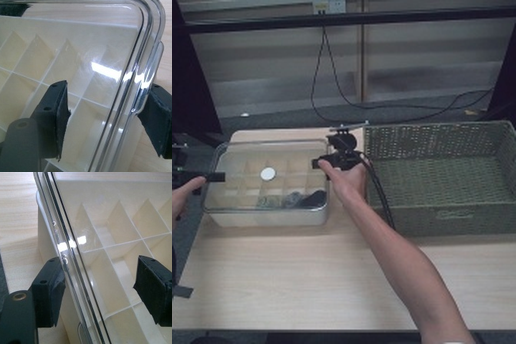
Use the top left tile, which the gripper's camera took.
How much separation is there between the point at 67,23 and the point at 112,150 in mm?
143

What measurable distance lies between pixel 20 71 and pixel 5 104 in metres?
0.048

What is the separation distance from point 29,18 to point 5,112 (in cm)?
12.6

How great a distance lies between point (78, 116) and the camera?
0.564 feet

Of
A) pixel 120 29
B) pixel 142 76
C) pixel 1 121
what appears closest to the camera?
pixel 142 76

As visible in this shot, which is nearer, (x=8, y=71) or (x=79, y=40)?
(x=79, y=40)

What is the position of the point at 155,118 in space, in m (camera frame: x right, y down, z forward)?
(0.033, 0.016, 0.082)

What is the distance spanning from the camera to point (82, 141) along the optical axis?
19.0cm

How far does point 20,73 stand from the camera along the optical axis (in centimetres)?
23.4

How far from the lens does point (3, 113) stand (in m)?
0.225

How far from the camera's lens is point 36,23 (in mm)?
217

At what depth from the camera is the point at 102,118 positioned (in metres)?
0.197

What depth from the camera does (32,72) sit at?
9.74 inches

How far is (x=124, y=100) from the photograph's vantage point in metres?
0.092

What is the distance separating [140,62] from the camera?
9.5 cm

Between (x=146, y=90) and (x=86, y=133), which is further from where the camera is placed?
(x=86, y=133)

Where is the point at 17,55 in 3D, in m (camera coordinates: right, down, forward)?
(-0.113, -0.050, 0.287)

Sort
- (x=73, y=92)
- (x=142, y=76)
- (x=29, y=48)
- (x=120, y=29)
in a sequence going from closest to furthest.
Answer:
(x=142, y=76)
(x=120, y=29)
(x=73, y=92)
(x=29, y=48)

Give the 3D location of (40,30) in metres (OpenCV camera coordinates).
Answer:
(-0.061, -0.074, 0.228)

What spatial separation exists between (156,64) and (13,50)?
0.245 m

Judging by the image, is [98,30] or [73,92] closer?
[98,30]

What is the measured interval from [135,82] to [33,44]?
0.187m
